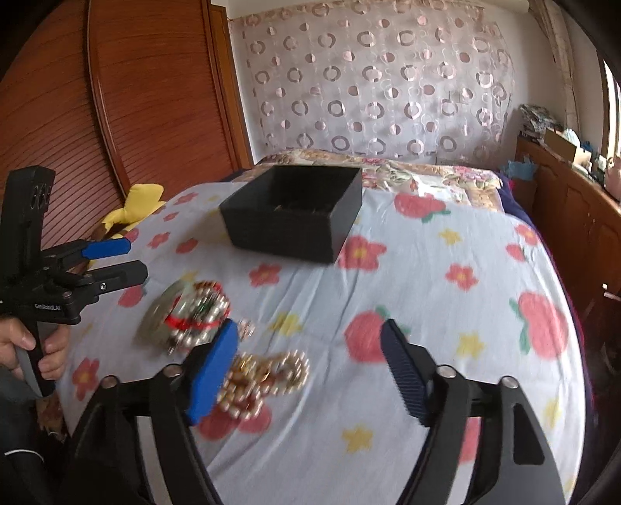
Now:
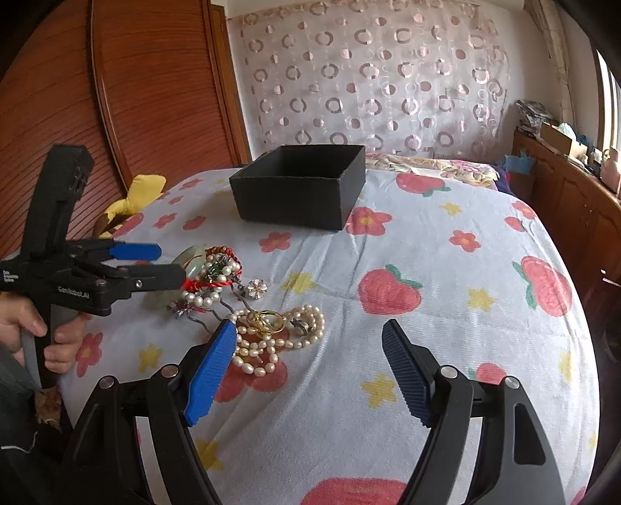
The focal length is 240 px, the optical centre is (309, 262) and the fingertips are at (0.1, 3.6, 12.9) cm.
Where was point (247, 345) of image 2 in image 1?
[234, 390]
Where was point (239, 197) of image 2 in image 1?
[229, 226]
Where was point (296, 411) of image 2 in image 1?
[278, 453]
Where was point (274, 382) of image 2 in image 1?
[259, 425]
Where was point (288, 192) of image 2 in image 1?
[277, 225]
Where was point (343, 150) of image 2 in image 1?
[338, 172]
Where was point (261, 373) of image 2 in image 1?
[247, 415]
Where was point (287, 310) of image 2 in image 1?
[273, 354]
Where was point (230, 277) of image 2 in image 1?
[218, 317]
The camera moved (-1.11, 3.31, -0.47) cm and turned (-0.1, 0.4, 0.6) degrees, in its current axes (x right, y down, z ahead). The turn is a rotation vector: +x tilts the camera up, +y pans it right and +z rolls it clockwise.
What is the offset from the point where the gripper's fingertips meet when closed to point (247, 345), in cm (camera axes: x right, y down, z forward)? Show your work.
Same point in image 1: (234, 390)
Lens distortion: too large to triangulate
Depth by eye ≈ 14.4 cm
Right of the camera ≈ -4.0 cm
Down from the camera ≈ 5.4 cm
Offset = (right, down, depth) - fingertips = (-4.0, 5.4, 14.4) - (0.1, 3.6, 12.9) = (-4.1, 1.8, 1.5) cm
Between the fingers? no
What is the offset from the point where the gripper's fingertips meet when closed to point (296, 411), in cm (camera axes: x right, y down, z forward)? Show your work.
Same point in image 1: (278, 453)
Lens distortion: too large to triangulate
Depth by eye ≈ 11.6 cm
Right of the camera ≈ -0.7 cm
Down from the camera ≈ 8.4 cm
Offset = (right, down, depth) - fingertips = (-0.7, 8.4, 11.6) - (0.1, 3.6, 12.9) = (-0.8, 4.8, -1.3) cm
Between the fingers? no
